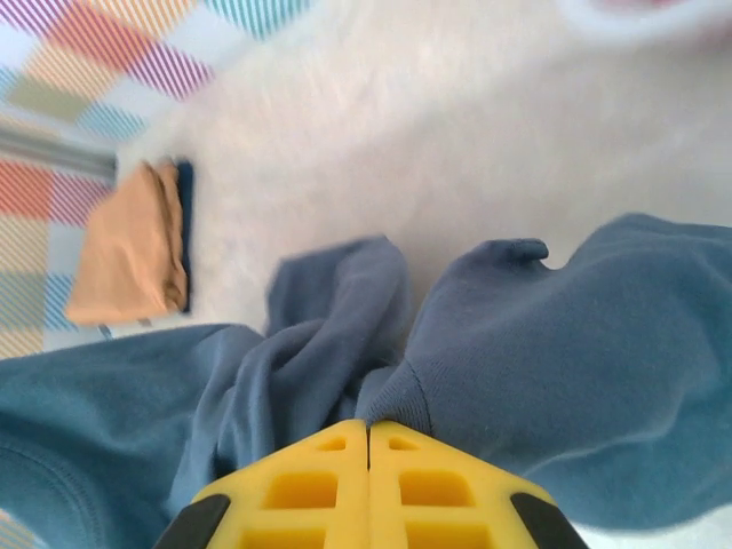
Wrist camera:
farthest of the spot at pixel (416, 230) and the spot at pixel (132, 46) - the spot at pixel (132, 46)
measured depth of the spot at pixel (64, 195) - 744 mm
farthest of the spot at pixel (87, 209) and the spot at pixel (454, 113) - the spot at pixel (87, 209)
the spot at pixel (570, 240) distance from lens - 290 mm
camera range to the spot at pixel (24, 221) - 693 mm
